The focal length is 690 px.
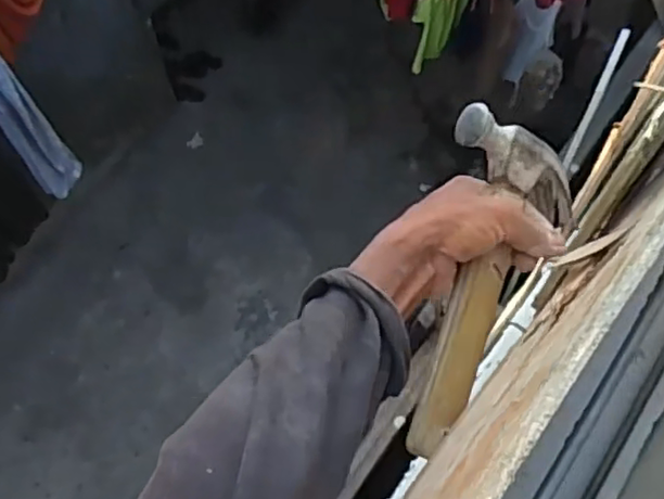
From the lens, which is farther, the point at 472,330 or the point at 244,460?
the point at 472,330

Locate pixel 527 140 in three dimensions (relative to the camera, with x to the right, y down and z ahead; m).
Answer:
(0.150, -0.084, 0.532)

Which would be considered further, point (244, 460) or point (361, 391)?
point (361, 391)

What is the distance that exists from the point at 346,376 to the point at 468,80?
2397 mm

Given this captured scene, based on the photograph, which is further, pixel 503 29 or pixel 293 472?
pixel 503 29

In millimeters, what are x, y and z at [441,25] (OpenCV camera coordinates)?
(386, -792, 2451)

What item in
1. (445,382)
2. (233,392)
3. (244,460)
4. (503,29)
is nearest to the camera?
(244,460)

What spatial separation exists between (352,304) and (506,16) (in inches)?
84.50

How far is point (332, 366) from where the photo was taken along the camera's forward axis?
0.390 metres

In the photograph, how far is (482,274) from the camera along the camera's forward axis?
0.507 m

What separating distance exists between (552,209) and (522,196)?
0.040 metres

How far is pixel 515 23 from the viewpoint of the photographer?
2360 mm

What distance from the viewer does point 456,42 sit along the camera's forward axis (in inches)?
99.50

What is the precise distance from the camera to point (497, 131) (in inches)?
20.52

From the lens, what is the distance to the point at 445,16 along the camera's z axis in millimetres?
2426

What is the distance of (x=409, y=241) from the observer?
468 millimetres

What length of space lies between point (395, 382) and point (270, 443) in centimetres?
12.8

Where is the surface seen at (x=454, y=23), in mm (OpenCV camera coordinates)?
(435, -806, 2469)

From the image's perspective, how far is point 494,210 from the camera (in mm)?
491

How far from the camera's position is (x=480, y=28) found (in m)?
2.457

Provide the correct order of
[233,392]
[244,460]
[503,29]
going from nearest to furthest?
[244,460]
[233,392]
[503,29]

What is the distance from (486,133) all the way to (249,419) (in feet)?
0.936

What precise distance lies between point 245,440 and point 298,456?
28mm
